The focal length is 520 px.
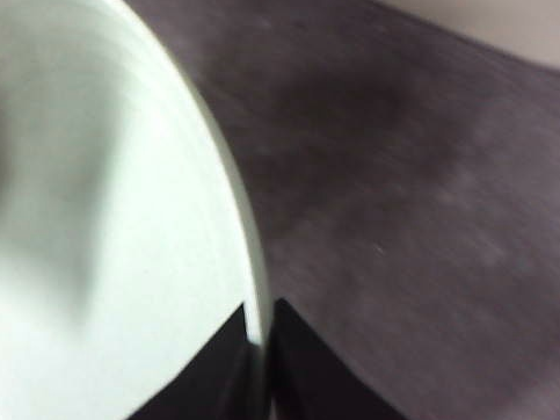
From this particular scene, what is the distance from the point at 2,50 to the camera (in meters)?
0.161

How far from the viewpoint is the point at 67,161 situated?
0.168m

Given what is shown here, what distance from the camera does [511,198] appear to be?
0.697ft

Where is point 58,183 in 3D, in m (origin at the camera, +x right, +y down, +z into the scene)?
(-0.074, -0.009, 0.173)

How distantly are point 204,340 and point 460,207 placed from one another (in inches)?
5.15

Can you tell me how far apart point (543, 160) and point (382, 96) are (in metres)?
0.072

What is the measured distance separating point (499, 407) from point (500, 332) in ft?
0.089

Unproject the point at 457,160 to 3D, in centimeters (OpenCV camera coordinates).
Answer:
(7.5, -2.1, 22.3)

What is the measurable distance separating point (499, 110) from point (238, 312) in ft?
0.528

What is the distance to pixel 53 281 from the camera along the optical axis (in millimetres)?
177

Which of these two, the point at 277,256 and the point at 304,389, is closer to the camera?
the point at 304,389

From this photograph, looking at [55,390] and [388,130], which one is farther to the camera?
[388,130]

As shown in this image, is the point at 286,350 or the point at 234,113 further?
the point at 234,113

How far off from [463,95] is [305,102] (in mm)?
72

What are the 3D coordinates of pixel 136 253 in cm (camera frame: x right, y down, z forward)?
(-4.2, 1.3, 15.1)

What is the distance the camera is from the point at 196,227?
5.32 inches

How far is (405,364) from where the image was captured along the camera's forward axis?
0.215 meters

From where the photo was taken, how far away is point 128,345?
0.501 feet

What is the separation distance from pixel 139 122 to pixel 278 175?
0.115m

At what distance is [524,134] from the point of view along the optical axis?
215 mm

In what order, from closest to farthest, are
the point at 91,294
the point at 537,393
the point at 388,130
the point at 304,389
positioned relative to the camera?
the point at 304,389
the point at 91,294
the point at 537,393
the point at 388,130

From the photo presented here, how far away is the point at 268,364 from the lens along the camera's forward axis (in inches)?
4.08

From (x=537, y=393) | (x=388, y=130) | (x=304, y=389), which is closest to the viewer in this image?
(x=304, y=389)
